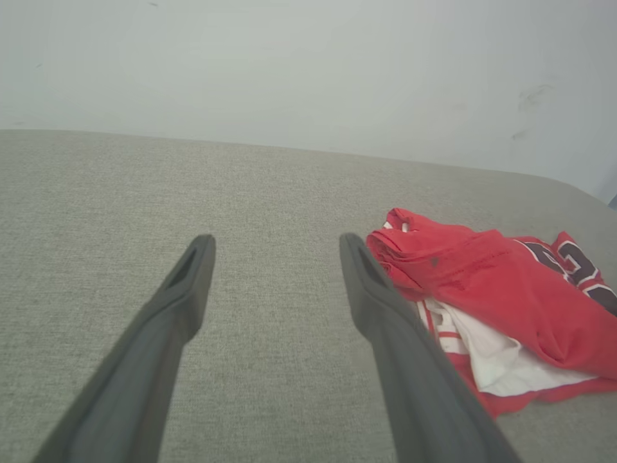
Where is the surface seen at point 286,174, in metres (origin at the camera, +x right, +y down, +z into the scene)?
(-0.027, -0.072, 0.396)

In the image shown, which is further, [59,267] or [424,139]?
[424,139]

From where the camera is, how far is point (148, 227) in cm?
26.3

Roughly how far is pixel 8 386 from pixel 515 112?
1003mm

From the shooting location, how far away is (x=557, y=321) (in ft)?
0.73

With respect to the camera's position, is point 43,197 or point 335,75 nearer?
point 43,197

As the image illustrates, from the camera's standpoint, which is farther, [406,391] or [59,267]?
[59,267]

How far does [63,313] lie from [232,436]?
129mm

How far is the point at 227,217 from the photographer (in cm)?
29.5

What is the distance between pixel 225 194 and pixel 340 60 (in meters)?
0.44

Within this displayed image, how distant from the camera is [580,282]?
28.4 cm

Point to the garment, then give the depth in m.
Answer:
(497, 303), 0.227 m

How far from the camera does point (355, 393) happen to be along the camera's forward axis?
0.20m

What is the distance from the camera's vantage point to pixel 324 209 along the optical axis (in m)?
0.34

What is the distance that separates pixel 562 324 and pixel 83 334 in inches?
12.18

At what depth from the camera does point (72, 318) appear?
0.19m

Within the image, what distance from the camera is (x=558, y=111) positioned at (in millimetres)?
828

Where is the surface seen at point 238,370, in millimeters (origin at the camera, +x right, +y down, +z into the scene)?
(-42, 83, 189)
